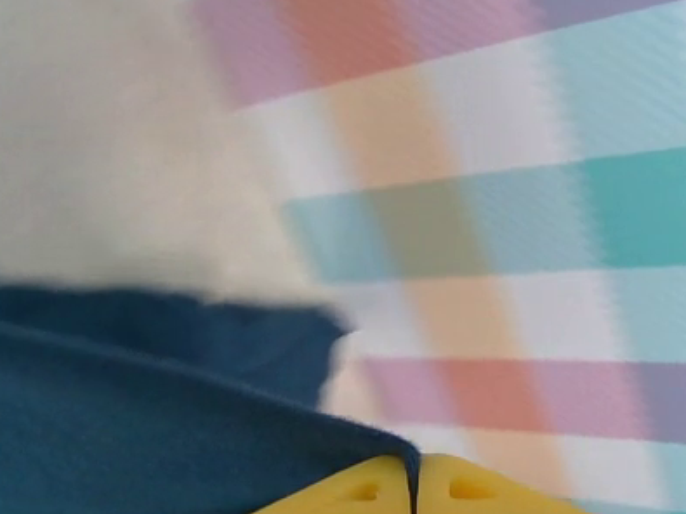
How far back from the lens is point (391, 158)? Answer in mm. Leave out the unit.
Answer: 509
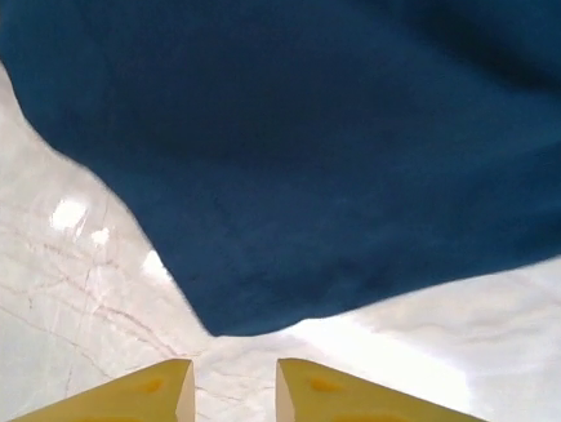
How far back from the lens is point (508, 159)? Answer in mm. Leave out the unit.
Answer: 139
